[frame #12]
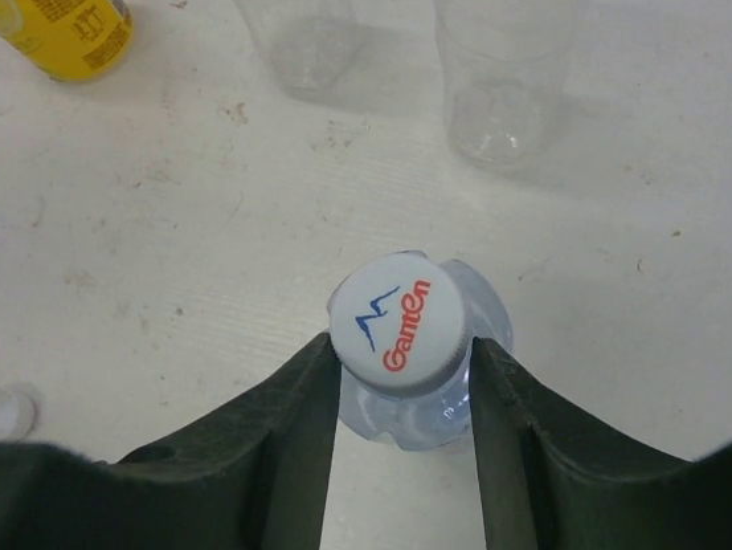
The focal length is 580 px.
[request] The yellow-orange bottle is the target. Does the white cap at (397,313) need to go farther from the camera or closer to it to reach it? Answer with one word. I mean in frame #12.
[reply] farther
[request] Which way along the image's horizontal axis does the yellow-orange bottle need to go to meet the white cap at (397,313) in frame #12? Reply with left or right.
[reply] right
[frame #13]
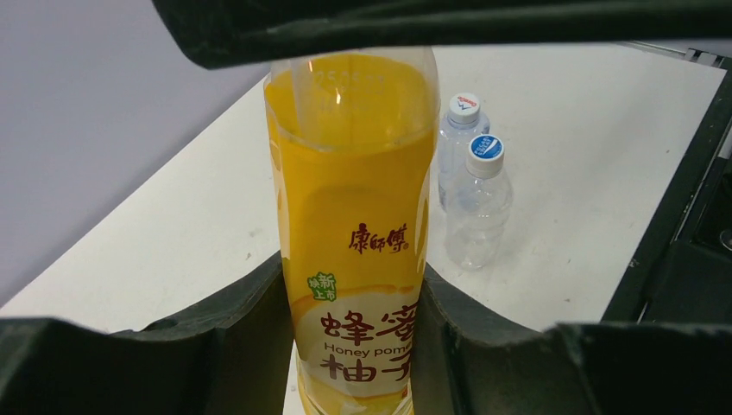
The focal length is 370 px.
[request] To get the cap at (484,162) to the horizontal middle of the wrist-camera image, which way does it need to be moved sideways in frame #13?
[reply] left
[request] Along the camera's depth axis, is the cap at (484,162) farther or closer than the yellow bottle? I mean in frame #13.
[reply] farther
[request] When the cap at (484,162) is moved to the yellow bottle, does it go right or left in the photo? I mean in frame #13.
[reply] left
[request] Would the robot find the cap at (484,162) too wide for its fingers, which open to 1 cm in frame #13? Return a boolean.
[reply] true
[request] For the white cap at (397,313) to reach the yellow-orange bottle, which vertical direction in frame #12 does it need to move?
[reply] up
